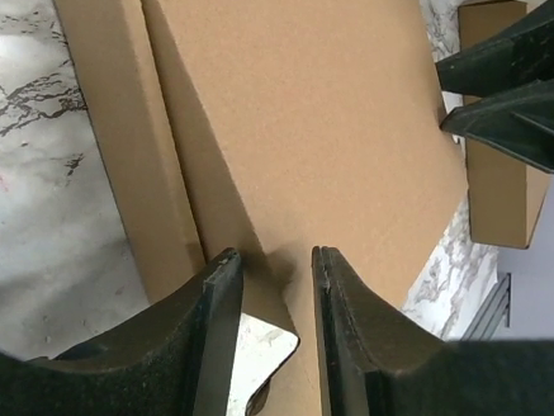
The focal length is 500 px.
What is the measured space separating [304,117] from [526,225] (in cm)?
43.0

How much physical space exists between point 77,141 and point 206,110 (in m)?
0.05

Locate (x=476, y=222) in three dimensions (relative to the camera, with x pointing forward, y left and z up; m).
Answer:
(0.549, -0.224, -0.016)

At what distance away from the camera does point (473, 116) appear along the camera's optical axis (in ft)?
0.86

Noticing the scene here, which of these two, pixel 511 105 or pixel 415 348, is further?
pixel 511 105

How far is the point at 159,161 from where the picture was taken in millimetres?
145

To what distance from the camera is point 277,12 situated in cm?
16.7

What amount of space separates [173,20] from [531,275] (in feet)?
2.43

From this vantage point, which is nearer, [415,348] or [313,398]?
[415,348]

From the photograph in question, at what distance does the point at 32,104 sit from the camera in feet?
0.47

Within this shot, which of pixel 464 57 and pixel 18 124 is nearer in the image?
pixel 18 124

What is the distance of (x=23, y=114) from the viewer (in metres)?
0.14

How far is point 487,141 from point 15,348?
246 mm

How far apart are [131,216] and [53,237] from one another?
0.080 feet

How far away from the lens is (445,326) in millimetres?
513

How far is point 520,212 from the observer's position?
51.1cm

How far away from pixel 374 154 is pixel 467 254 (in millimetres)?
406

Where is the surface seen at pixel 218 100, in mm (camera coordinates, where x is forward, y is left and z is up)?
(139, 16, 30)

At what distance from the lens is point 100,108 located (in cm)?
15.1

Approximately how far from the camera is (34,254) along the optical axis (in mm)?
149

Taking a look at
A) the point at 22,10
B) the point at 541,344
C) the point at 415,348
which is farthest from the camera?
the point at 22,10

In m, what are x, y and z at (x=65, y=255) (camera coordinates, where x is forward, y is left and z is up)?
(0.156, 0.065, -0.015)

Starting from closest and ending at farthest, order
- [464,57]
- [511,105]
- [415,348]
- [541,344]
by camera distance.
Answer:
[541,344], [415,348], [511,105], [464,57]
